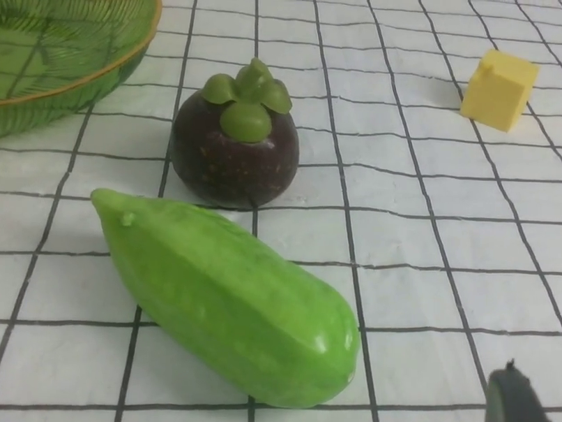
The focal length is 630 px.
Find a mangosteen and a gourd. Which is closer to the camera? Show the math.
Mangosteen: at (235, 140), depth ≈ 30.1 cm
Gourd: at (226, 301), depth ≈ 22.4 cm
Compare the depths: 22.4 < 30.1
Answer: gourd
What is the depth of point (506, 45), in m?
0.525
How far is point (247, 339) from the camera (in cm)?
22.1
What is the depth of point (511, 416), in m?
0.091
